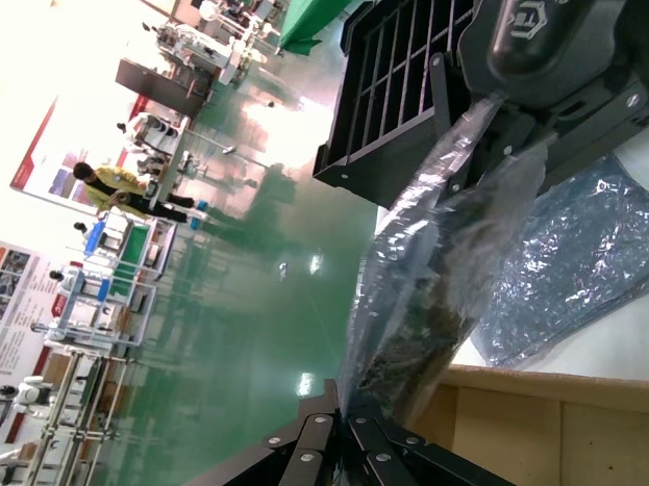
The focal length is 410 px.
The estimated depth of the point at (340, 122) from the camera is 66.9 cm.
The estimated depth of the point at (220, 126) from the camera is 608.0 cm.
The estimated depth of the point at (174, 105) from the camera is 682.6 cm.
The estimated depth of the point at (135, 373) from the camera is 566.8 cm.
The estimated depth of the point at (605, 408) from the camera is 35.6 cm.
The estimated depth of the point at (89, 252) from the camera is 574.6 cm.
